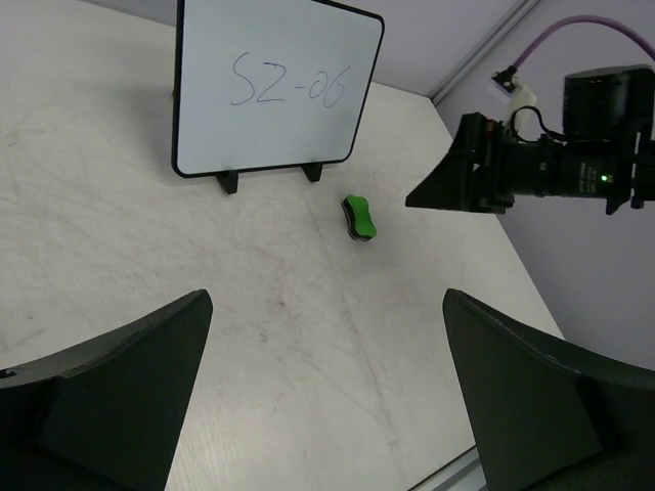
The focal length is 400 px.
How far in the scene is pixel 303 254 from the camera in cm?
52.9

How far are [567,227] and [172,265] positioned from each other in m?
0.78

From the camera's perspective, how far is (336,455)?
0.42 meters

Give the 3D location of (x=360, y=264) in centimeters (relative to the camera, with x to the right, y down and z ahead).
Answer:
(4.5, 1.8, 57.9)

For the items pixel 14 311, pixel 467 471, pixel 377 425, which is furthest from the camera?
pixel 467 471

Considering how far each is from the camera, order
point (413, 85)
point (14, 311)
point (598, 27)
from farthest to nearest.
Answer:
point (413, 85) → point (598, 27) → point (14, 311)

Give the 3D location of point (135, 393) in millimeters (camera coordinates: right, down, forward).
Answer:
(-45, 33, 93)

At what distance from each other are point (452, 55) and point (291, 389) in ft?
2.81

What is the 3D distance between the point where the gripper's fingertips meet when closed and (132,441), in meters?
0.08

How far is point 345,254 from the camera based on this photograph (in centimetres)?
57.2

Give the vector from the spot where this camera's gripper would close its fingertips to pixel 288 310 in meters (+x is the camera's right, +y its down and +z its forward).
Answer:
(-0.047, 0.052, 0.324)

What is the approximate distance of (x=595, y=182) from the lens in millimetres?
377

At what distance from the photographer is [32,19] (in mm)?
475

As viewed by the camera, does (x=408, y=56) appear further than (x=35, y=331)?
Yes

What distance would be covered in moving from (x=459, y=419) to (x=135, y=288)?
17.21 inches

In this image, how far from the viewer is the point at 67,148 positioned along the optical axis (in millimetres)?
420

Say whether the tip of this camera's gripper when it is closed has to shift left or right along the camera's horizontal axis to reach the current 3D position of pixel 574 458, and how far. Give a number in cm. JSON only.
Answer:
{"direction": "right", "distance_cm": 4.5}

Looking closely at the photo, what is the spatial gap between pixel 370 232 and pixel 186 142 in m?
0.28

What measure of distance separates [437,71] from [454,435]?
81.7 centimetres

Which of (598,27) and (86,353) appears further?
(598,27)

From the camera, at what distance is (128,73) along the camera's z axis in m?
0.51

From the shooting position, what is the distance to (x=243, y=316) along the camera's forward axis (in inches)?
17.24

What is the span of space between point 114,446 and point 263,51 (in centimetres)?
44.7

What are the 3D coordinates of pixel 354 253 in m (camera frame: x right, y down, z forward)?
(0.037, 0.002, 0.584)

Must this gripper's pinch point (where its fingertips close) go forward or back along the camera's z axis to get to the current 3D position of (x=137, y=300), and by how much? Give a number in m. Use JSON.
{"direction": "forward", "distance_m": 0.237}

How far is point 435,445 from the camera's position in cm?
49.7
